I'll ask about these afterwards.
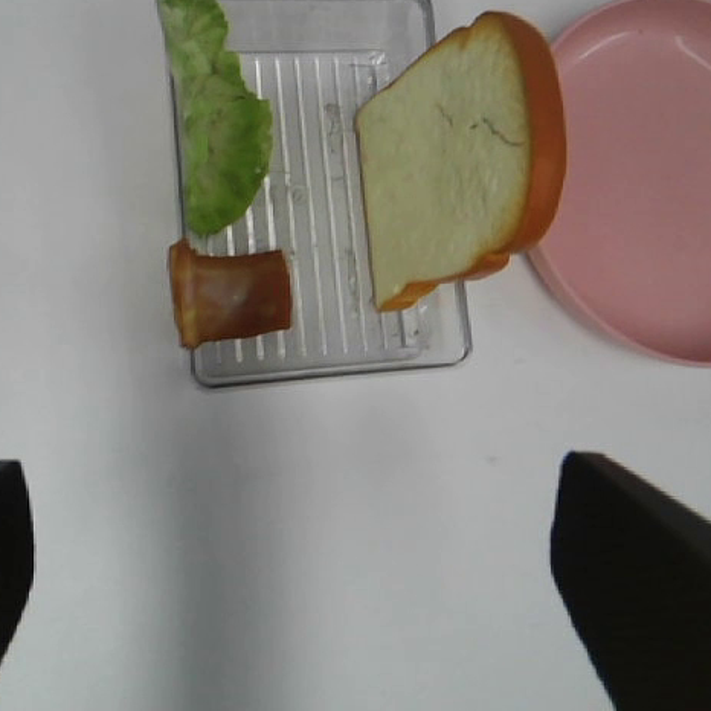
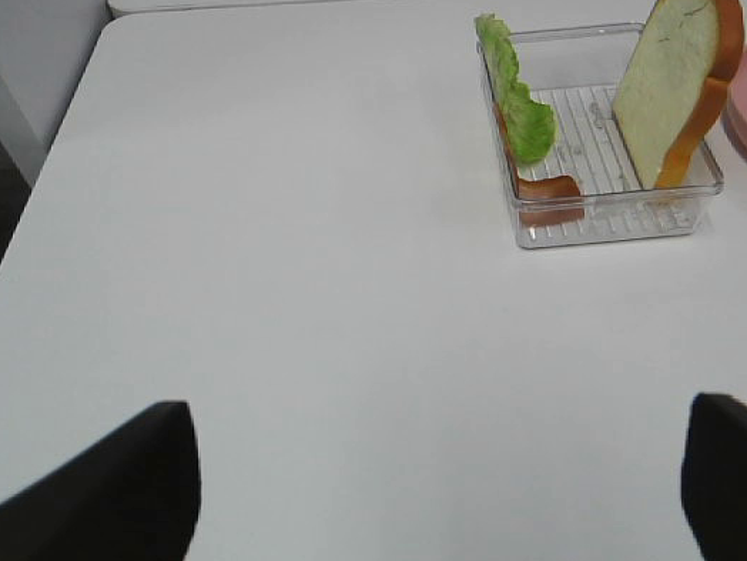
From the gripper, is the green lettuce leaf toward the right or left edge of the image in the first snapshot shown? left
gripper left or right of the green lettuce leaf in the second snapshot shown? left
